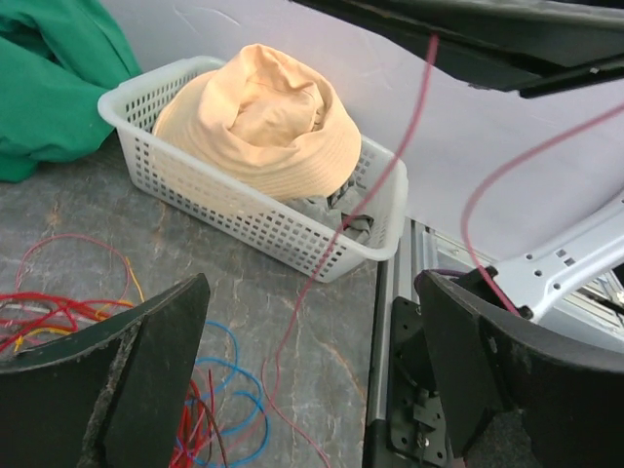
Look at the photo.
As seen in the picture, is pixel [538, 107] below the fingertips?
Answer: No.
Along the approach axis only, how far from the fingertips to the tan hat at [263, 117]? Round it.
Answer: 32 centimeters in the pointing direction.
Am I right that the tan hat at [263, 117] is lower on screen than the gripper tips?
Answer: No.
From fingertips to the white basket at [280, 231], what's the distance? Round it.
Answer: 28 centimeters in a straight line.
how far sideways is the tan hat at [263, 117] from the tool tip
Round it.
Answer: Roughly 6 centimeters to the left for the tan hat at [263, 117].
